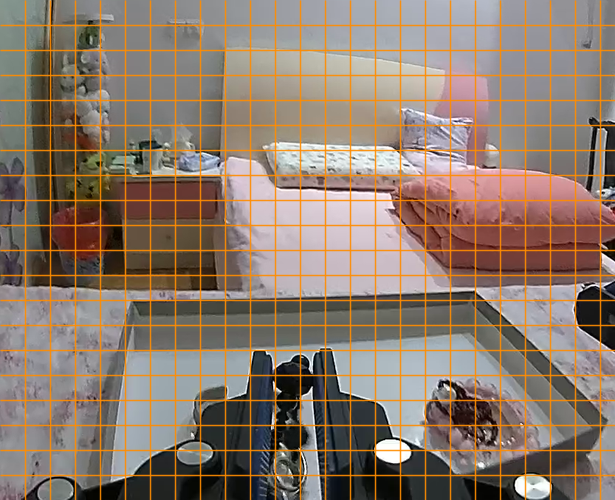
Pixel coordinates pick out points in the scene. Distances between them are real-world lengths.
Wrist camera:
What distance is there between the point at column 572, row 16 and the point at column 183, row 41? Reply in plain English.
Just about 247.4 centimetres.

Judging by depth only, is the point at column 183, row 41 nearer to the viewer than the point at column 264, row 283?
No.

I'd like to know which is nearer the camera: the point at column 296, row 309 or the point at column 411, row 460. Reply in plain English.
The point at column 411, row 460.

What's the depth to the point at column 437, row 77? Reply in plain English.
Around 228.4 centimetres.

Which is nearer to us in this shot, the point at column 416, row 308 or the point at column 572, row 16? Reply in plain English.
I'd say the point at column 416, row 308.

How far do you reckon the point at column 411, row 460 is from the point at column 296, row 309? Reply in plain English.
Best guess: 32.4 centimetres.

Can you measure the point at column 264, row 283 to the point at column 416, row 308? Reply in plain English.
About 74.2 centimetres, straight-line.

